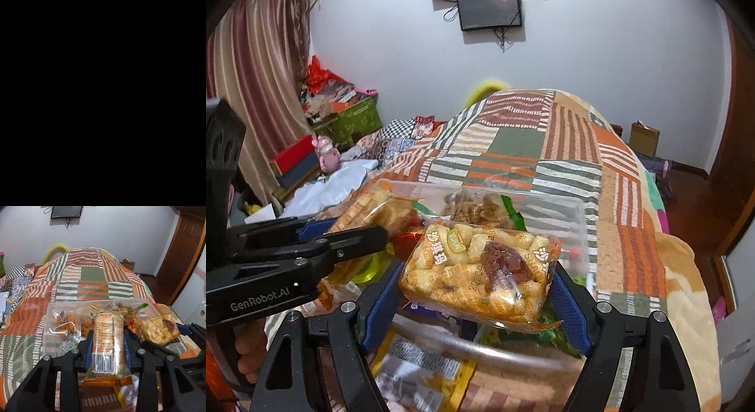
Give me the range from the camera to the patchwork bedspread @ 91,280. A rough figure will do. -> 398 mm
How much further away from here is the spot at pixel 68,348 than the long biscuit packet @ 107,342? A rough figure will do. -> 21 mm
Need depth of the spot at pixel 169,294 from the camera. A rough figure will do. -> 1689 mm
